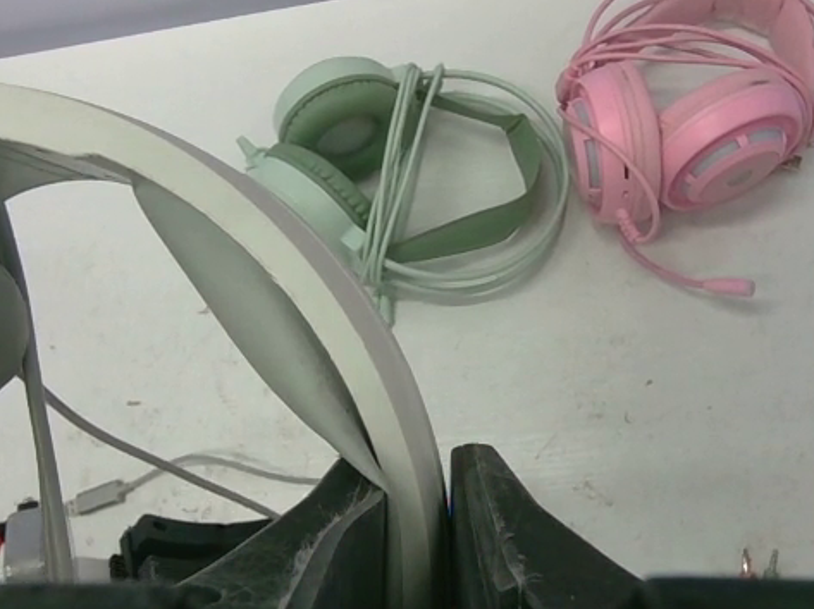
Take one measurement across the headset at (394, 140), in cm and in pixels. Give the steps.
True size ~ 21.1 cm
Edges: (318, 62), (528, 276)
Size in the image = sqrt((528 - 318)**2 + (276 - 62)**2) = 300 px
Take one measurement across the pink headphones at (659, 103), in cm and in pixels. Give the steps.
True size ~ 15.6 cm
Edges: (568, 65), (791, 158)
Size in the image = sqrt((791 - 568)**2 + (158 - 65)**2) = 242 px
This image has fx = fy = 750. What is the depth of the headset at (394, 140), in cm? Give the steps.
Distance = focal length * true size / size in the image = 750 * 21.1 / 300 = 52.8 cm
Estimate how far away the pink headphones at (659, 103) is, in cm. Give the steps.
Distance = focal length * true size / size in the image = 750 * 15.6 / 242 = 48.3 cm
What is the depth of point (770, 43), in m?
0.537
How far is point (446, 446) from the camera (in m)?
0.533
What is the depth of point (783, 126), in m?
0.458
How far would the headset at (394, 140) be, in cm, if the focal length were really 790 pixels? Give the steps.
Distance = focal length * true size / size in the image = 790 * 21.1 / 300 = 55.6 cm
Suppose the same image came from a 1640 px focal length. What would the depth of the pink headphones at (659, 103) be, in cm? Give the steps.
Distance = focal length * true size / size in the image = 1640 * 15.6 / 242 = 105.7 cm
